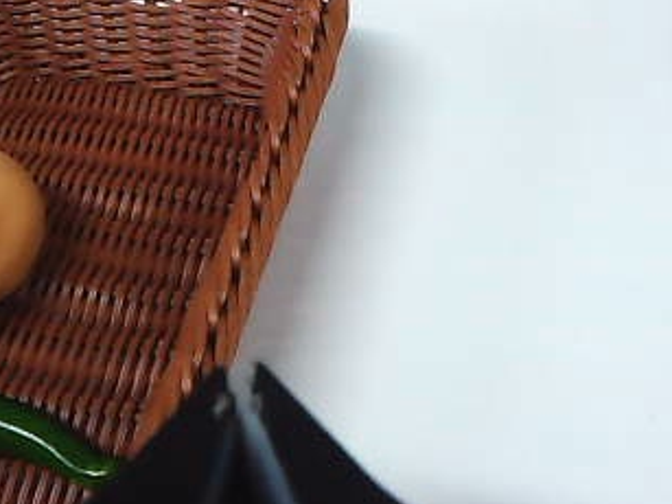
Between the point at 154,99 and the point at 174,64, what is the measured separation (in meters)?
0.017

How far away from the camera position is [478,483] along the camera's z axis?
308 mm

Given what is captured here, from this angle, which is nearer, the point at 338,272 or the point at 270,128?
the point at 270,128

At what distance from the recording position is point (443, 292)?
34.6 centimetres

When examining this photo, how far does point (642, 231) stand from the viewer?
353 millimetres

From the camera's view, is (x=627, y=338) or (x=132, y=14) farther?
(x=132, y=14)

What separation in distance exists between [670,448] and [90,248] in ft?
0.657

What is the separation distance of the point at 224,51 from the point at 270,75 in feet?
0.083

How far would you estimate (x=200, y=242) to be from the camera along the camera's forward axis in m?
0.349

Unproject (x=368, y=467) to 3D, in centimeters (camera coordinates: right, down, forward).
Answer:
(1.0, 6.7, 31.3)

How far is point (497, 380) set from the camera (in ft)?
1.068

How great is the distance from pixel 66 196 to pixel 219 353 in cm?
13.1

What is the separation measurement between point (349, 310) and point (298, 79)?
82mm

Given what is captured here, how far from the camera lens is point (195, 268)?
34.3 centimetres

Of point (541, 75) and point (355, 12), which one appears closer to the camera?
point (541, 75)

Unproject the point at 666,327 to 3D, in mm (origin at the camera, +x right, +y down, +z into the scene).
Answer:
(105, 24, 331)

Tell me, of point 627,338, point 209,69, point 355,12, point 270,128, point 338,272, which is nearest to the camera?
point 270,128

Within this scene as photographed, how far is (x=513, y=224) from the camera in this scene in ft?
1.177

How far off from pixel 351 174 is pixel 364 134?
0.020 metres

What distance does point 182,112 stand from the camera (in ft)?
1.261

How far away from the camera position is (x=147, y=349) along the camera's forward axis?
325mm

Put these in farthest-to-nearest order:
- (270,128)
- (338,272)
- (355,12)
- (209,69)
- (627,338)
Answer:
1. (355,12)
2. (209,69)
3. (338,272)
4. (627,338)
5. (270,128)

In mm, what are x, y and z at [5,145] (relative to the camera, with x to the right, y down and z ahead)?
(-131, -42, 381)
